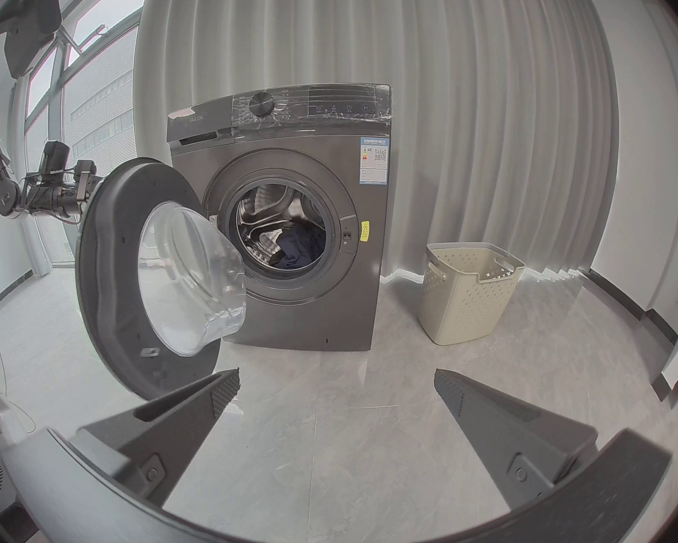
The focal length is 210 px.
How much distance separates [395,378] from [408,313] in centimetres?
38.1

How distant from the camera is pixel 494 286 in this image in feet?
2.178

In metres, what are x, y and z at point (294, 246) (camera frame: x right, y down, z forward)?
(-0.155, -0.088, 0.725)

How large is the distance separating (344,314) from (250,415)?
44.1cm

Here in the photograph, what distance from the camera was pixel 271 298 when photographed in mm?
656

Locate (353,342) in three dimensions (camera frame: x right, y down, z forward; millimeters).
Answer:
(54, 256, 743)

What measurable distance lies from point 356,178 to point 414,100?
2.526ft

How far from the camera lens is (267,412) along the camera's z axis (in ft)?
1.822

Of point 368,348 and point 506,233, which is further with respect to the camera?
point 506,233

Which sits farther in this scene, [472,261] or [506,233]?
[506,233]

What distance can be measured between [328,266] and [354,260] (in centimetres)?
7.8

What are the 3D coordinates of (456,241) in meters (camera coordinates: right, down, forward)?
(0.686, -0.171, 1.130)

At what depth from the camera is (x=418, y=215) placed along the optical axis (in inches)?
43.94

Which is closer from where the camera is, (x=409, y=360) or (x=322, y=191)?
(x=322, y=191)

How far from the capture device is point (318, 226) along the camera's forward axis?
79.6cm

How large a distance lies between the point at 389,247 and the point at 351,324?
0.607 meters

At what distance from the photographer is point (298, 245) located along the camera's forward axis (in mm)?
726

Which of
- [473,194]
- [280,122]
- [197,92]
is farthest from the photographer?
[473,194]

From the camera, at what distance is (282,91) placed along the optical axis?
1.226 ft

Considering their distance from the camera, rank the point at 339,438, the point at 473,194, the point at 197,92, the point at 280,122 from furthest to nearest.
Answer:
1. the point at 473,194
2. the point at 197,92
3. the point at 339,438
4. the point at 280,122

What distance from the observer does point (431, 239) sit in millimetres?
1139

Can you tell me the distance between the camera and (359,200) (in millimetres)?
502

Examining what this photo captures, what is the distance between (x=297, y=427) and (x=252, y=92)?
0.895 m
